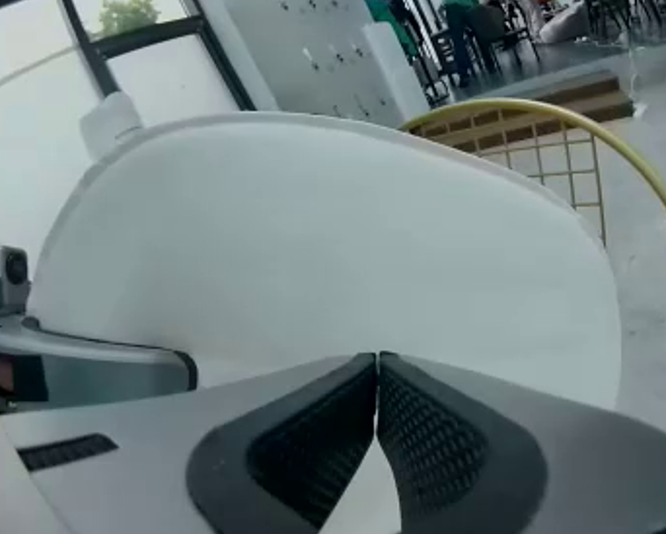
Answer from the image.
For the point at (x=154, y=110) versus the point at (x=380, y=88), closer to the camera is the point at (x=154, y=110).
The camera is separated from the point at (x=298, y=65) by 5.3 feet.
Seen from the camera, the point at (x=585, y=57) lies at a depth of 5.4 feet.
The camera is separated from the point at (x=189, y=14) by 5.5 feet.
